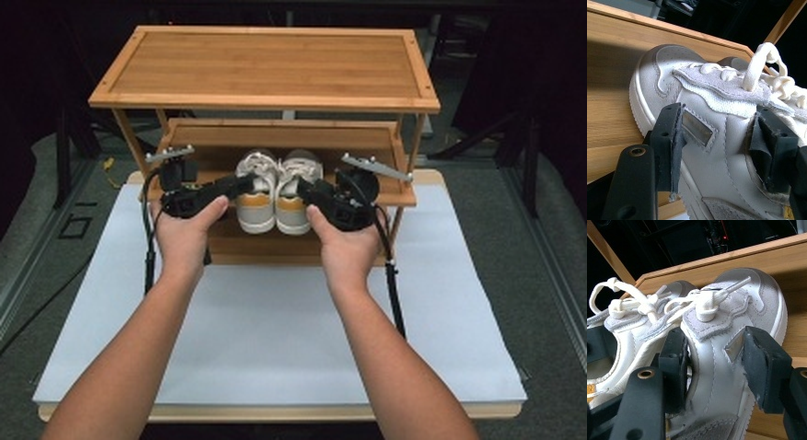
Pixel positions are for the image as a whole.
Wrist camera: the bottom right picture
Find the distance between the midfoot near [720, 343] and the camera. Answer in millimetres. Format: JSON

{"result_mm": 96}

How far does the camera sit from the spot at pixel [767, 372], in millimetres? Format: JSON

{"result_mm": 73}

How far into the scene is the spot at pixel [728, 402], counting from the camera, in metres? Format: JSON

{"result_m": 0.091}

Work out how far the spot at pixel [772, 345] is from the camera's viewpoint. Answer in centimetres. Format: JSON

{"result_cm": 8.1}

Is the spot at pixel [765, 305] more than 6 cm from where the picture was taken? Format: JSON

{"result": true}

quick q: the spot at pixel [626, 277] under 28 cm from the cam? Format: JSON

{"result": false}

